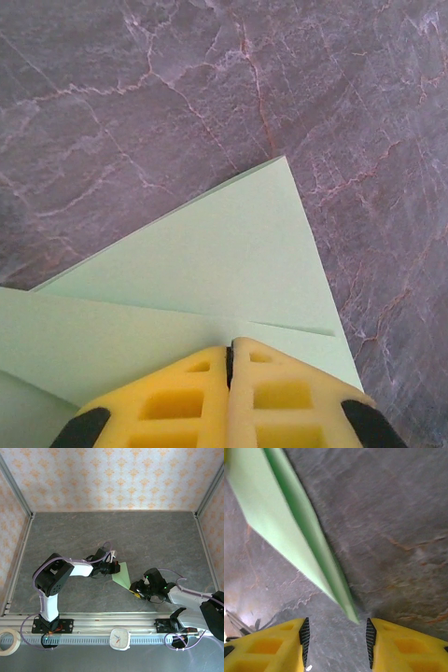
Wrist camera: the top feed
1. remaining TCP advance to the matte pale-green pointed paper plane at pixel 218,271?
1.1 centimeters
